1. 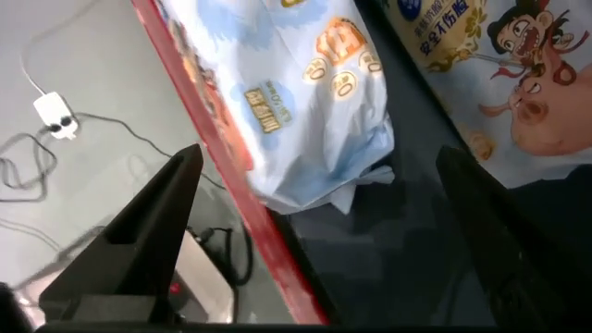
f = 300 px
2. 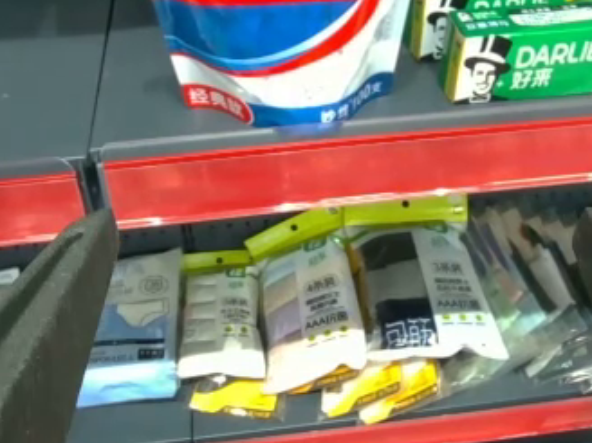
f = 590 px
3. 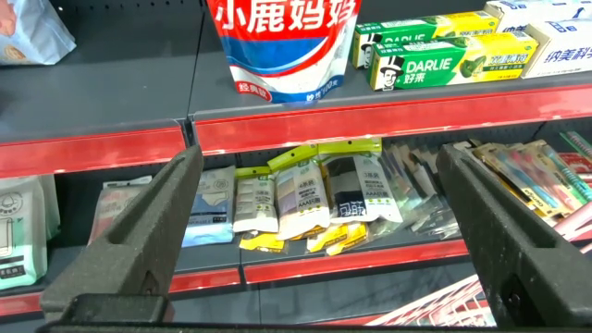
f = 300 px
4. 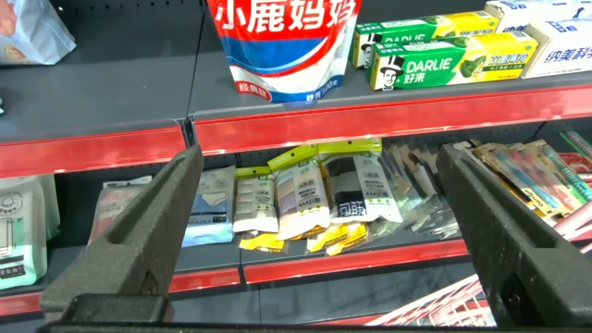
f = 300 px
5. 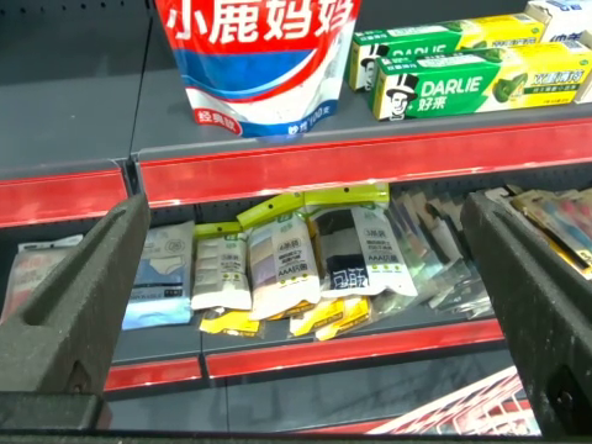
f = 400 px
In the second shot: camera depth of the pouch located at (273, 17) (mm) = 288
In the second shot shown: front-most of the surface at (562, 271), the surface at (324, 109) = surface at (324, 109)
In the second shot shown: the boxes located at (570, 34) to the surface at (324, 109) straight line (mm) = 146
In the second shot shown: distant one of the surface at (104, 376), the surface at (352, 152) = surface at (104, 376)
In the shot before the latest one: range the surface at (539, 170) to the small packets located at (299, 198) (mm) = 694
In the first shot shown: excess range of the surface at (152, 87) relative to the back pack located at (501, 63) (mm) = 978
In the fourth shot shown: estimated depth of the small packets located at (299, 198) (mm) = 686
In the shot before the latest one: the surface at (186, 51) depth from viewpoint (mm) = 433
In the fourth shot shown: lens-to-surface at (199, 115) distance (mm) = 320
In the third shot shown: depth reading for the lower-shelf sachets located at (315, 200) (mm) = 668
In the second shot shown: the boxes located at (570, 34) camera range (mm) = 339
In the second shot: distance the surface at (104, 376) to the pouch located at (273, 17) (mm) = 500
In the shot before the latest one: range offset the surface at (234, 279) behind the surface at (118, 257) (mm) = 605
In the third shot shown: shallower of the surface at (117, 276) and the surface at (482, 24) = surface at (117, 276)
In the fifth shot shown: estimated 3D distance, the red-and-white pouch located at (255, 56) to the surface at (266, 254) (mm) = 466
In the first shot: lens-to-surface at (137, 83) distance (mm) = 1137
